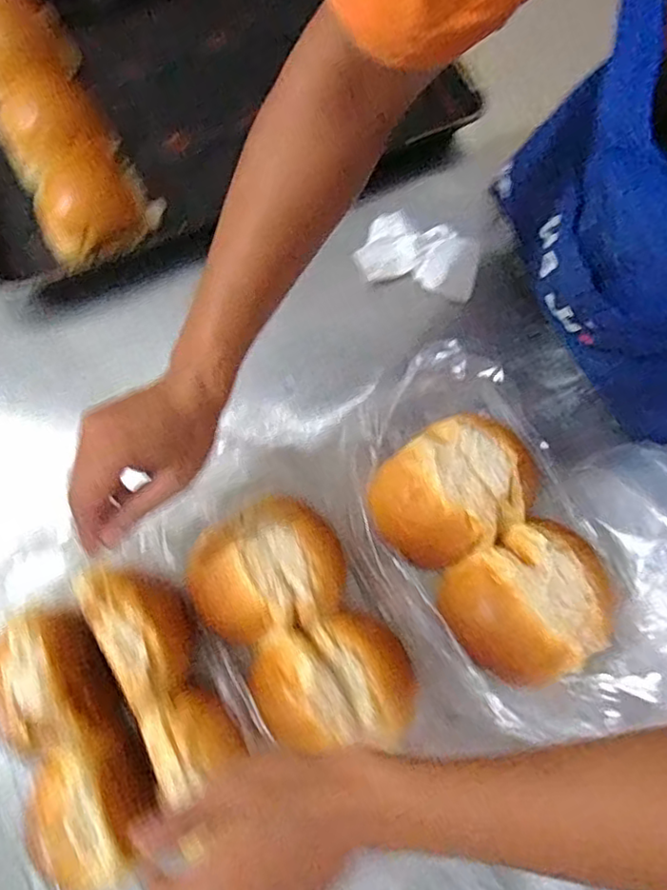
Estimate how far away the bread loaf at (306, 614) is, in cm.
52.9
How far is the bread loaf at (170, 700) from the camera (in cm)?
51.1
